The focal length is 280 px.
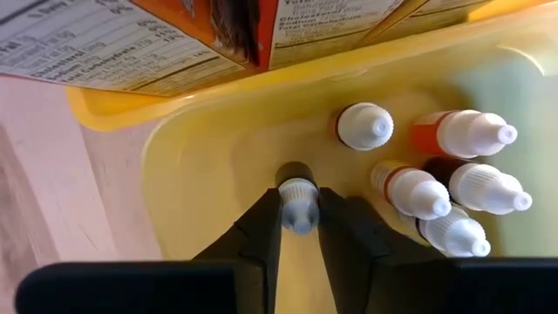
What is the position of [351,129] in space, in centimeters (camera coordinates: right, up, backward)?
(2.7, 0.9, -10.1)

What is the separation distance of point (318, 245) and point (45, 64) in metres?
0.128

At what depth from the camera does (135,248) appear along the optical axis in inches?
5.78

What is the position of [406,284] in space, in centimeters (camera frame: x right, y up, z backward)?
(2.3, -2.3, -4.9)

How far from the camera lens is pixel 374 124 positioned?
9.4 cm

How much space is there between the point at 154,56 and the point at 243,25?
3.7 cm

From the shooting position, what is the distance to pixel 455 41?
2.95 inches

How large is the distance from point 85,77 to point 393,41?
0.080 metres

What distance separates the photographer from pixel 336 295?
0.085 meters

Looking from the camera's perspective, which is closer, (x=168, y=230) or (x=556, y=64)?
(x=556, y=64)

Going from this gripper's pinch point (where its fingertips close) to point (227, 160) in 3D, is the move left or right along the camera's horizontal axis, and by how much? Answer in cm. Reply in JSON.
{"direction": "left", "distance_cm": 3.5}

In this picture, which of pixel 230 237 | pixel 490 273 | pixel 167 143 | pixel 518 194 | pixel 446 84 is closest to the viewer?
pixel 490 273

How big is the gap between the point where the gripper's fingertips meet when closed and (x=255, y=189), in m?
0.039

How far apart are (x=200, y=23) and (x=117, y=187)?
4.36 inches

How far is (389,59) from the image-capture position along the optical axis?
0.075 m

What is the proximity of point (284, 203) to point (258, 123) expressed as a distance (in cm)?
5.0

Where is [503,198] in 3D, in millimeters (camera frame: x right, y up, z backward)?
(76, -14, -93)

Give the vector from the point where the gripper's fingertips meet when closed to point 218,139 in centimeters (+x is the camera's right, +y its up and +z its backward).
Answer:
(-3.9, 2.6, -3.0)

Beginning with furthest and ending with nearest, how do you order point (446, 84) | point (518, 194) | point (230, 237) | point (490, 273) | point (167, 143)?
point (167, 143) → point (446, 84) → point (518, 194) → point (230, 237) → point (490, 273)

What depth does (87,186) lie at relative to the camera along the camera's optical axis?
0.144 m

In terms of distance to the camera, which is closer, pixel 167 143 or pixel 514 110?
pixel 514 110

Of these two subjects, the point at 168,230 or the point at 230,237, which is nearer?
the point at 230,237

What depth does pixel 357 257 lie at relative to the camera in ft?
0.226

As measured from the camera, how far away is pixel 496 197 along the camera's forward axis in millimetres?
95

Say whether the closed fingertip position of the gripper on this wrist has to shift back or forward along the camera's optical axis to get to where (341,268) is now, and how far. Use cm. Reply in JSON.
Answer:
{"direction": "back", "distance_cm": 2.9}

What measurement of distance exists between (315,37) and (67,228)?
0.508ft

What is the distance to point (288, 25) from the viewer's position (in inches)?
2.72
